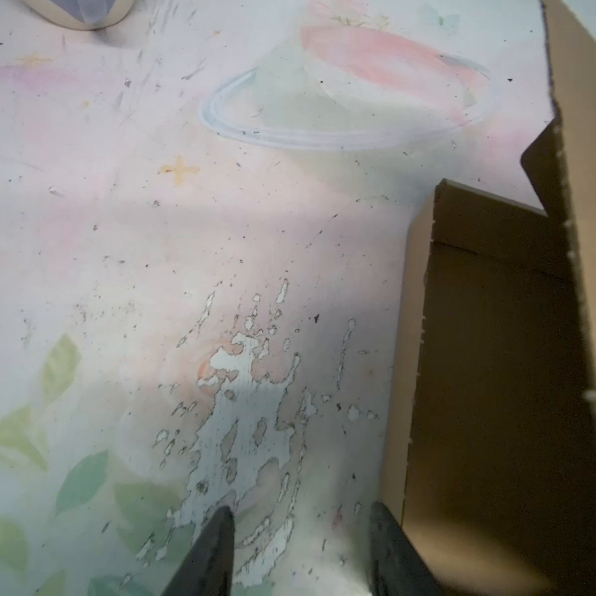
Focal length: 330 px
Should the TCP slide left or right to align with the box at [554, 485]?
Right for the box.
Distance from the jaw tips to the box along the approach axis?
2.5 inches in the pointing direction.
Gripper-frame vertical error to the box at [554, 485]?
Shift 2.6 inches down.
